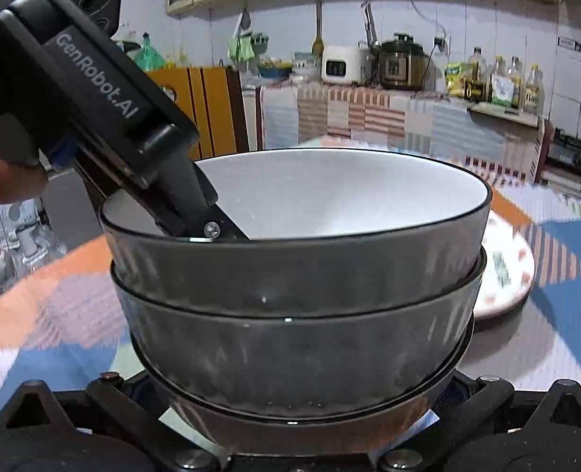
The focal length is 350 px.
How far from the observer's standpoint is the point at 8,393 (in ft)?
0.67

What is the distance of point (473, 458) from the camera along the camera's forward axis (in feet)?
0.15

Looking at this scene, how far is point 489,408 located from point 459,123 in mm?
1355

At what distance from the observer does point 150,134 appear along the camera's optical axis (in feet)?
0.28

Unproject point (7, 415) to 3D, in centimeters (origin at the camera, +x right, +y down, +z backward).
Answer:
(-6.7, 3.9, -5.5)

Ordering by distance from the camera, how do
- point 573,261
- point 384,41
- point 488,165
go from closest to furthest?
point 573,261 < point 488,165 < point 384,41

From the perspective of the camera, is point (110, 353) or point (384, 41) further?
point (384, 41)

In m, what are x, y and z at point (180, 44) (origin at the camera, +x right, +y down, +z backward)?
(-0.810, -1.439, -2.264)

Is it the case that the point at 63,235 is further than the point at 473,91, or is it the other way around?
the point at 473,91

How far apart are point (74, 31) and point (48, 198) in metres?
1.39

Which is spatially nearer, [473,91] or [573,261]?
[573,261]

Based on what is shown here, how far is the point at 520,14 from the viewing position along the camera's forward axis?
111.6 centimetres

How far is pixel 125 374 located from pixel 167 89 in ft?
2.09

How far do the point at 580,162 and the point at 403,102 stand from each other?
2.434 feet

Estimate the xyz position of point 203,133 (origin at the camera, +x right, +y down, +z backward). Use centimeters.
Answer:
(-19.4, -23.3, -75.6)

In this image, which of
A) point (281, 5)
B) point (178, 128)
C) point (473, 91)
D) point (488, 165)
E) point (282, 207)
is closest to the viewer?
point (178, 128)

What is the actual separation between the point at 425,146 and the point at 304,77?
80.4cm

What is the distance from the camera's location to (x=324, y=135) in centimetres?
160.2

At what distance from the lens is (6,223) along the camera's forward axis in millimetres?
1195

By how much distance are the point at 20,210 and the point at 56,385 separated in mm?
1482

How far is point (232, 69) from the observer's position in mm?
752

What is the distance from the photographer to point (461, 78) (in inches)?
55.60

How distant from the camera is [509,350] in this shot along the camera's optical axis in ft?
0.75
